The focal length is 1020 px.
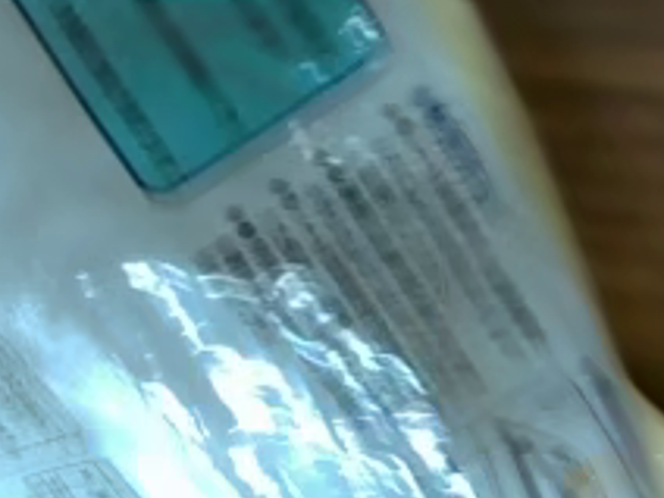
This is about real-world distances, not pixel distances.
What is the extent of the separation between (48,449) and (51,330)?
0.024 meters

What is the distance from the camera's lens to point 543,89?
158mm

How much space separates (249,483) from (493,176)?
5.6 centimetres

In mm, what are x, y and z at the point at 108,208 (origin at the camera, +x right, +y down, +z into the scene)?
(-29, -5, 127)

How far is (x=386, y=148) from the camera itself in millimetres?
125

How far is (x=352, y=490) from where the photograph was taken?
149 mm

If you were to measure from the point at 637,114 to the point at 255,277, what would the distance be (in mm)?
65

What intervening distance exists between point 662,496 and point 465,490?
2.9 cm

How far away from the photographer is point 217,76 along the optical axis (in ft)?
0.394

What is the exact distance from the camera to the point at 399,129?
0.124 metres

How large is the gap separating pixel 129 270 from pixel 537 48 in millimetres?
67

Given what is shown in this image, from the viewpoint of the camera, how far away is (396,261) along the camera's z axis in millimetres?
132

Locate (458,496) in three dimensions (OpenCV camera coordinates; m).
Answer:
(0.017, 0.035, 0.150)

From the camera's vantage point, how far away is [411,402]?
0.142 metres

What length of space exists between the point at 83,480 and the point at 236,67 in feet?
0.231

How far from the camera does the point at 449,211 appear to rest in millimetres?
130

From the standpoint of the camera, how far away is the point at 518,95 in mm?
157

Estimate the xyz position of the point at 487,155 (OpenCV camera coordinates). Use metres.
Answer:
(0.018, -0.011, 0.128)
